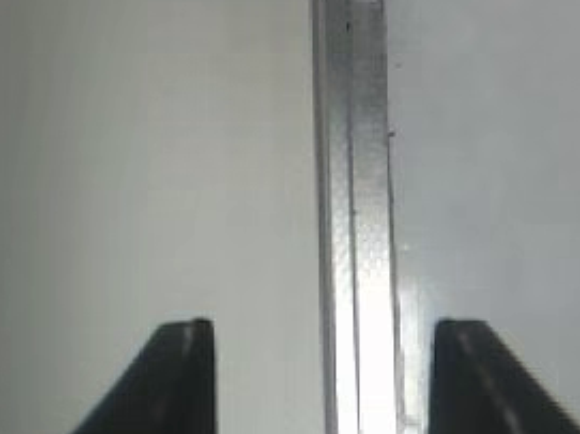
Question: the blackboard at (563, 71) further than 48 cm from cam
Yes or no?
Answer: no

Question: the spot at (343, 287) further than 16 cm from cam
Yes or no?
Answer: yes

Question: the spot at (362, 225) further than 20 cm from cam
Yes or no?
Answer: yes

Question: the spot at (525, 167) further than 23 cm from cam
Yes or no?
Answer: yes

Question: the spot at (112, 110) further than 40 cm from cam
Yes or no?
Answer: no

